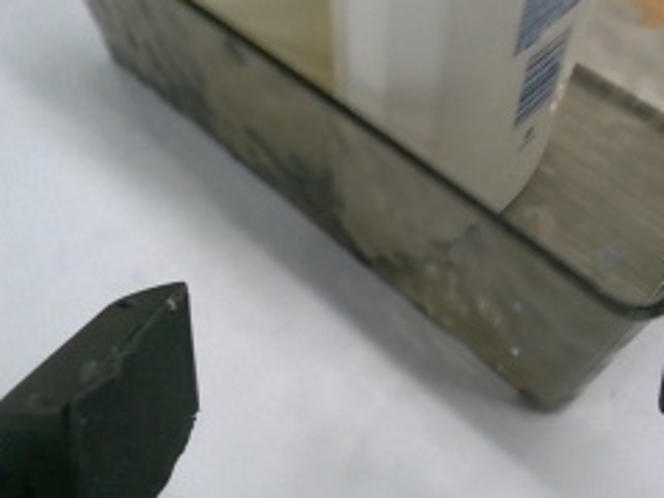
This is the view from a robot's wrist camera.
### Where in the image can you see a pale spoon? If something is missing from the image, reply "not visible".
not visible

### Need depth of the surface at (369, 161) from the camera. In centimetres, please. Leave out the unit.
16.9

